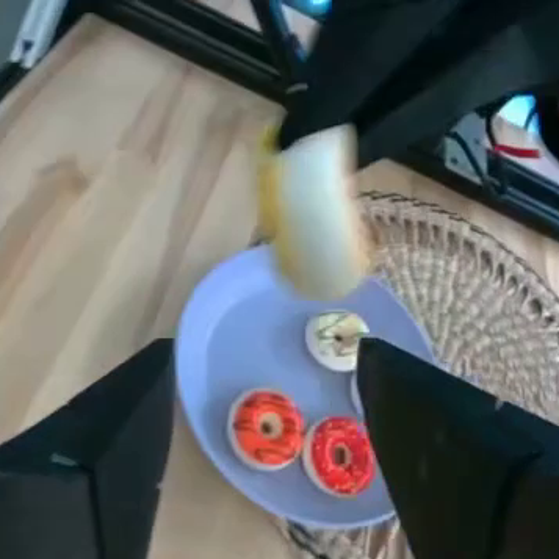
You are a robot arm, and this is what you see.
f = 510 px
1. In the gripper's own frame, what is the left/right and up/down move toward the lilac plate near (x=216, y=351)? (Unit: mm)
Left 20 millimeters, down 109 millimeters.
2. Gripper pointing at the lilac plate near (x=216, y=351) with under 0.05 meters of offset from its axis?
No.
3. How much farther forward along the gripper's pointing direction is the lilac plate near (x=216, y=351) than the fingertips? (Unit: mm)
207 millimeters.
